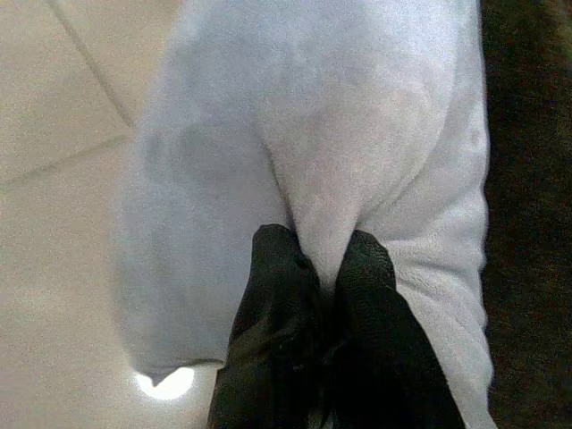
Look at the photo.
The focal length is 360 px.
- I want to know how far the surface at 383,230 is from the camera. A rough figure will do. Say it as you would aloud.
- Nine centimetres.
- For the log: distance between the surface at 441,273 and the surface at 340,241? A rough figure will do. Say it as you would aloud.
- Four centimetres.
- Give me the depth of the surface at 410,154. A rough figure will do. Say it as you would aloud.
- Nine centimetres.
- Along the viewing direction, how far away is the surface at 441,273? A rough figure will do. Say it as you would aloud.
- Ten centimetres.
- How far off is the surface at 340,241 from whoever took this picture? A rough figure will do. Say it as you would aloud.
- Eight centimetres.
